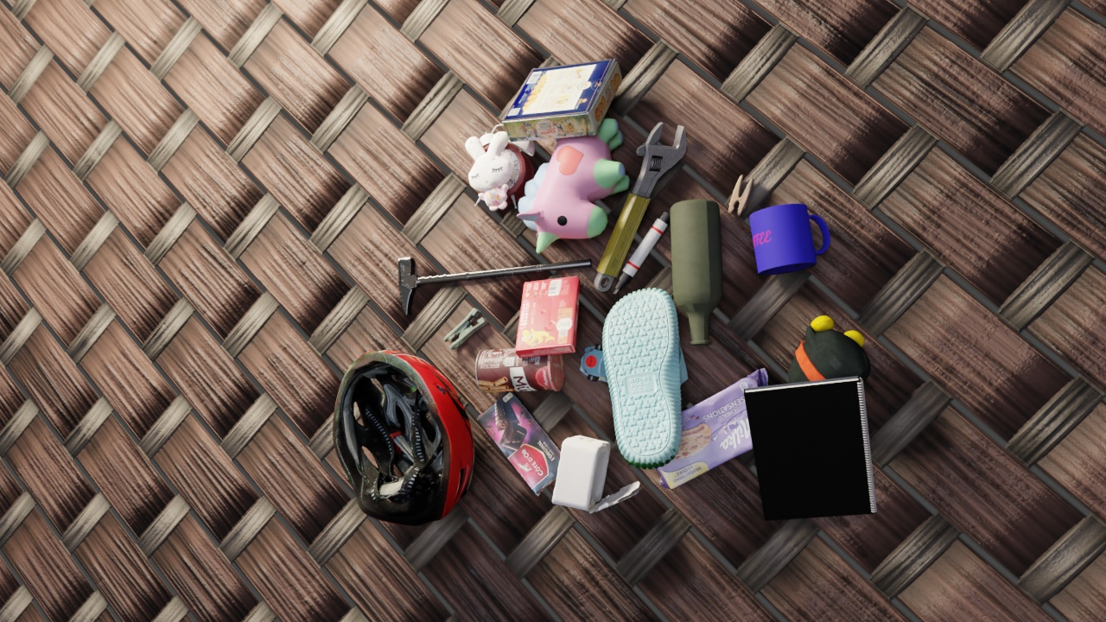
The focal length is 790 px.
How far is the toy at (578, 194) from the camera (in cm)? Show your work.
Opposite edges: (517, 216), (624, 167)
Physical size parallel to the image plane ≈ 17.8 cm
Apparent size = sqrt((624 - 517)^2 + (216 - 167)^2) = 118 px
Distance from the camera = focal length * physical size / apparent size = 790 * 17.8 / 118 = 119.2 cm
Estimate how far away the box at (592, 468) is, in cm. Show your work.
Opposite edges: (554, 483), (640, 483)
Physical size parallel to the image plane ≈ 12.4 cm
Apparent size = 640 - 554 = 86 px
Distance from the camera = focal length * physical size / apparent size = 790 * 12.4 / 86 = 113.9 cm
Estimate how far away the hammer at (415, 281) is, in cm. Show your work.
Opposite edges: (397, 266), (590, 266)
Physical size parallel to the image plane ≈ 31.0 cm
Apparent size = 590 - 397 = 193 px
Distance from the camera = focal length * physical size / apparent size = 790 * 31.0 / 193 = 126.9 cm
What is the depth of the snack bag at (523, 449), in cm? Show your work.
Opposite edges: (493, 404), (553, 481)
Physical size parallel to the image plane ≈ 15.1 cm
Apparent size = sqrt((553 - 493)^2 + (481 - 404)^2) = 98 px
Distance from the camera = focal length * physical size / apparent size = 790 * 15.1 / 98 = 121.7 cm
